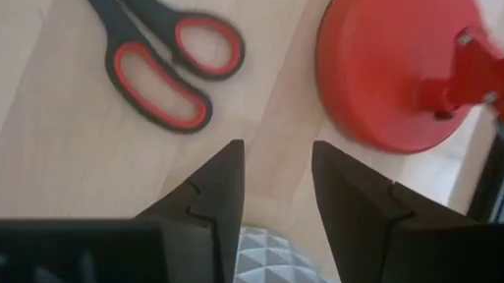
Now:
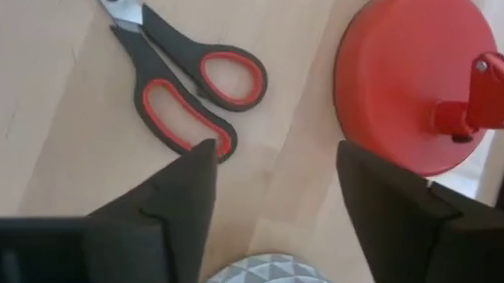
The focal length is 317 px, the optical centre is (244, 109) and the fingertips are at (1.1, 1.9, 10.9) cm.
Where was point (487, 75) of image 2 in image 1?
[469, 49]
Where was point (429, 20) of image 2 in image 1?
out of view
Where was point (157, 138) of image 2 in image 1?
[130, 106]
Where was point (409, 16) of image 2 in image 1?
out of view
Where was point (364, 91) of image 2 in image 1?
[346, 65]
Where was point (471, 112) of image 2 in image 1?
[452, 88]
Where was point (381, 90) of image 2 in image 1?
[363, 64]
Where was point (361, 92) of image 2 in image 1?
[342, 66]
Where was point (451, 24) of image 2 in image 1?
out of view
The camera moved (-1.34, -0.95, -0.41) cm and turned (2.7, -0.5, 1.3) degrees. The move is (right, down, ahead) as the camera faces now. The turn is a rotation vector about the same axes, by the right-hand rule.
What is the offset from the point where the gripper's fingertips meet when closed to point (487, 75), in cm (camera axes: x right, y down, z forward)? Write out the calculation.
Same point in image 1: (469, 49)
Lens distortion: small
Without the rotation = (469, 49) rotated by (-2.7, 0.5, -1.3) degrees = (470, 59)
Disparity in x = 470 - 487 = -17 px
Pixels from centre = 470 - 244 = 226 px
Depth = (focal length · move right - pixels from centre · move ahead) / disparity = (317 · (-1.34) - 226 · (-0.41)) / (-17) = (-424.78 - (-92.66)) / (-17) = -332.12 / (-17) = 19.5 cm
Right of the camera ≈ 15.2 cm
Down from the camera ≈ -2.2 cm
From the fingertips = (right, down, depth) - fingertips = (15.2, -2.2, 19.5) - (1.1, 1.9, 10.9) = (14.1, -4.1, 8.6) cm
Is that point where the fingertips would close? no
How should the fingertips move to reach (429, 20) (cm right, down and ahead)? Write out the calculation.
Same point in image 1: out of view, so can't triangulate
Depth ≈ 23.3 cm
Right of the camera ≈ 13.8 cm
Down from the camera ≈ -6.7 cm
From the fingertips = (right, down, depth) - fingertips = (13.8, -6.7, 23.3) - (1.1, 1.9, 10.9) = (12.7, -8.6, 12.4) cm
Is that point where the fingertips would close? no
